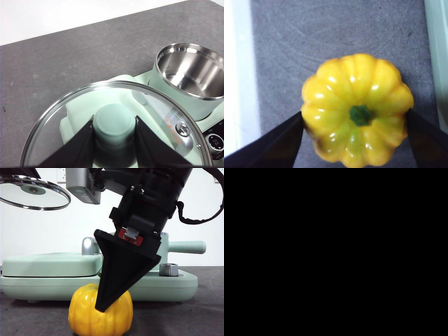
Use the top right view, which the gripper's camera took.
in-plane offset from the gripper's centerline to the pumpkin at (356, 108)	Right 0.1 centimetres; up 1.3 centimetres.
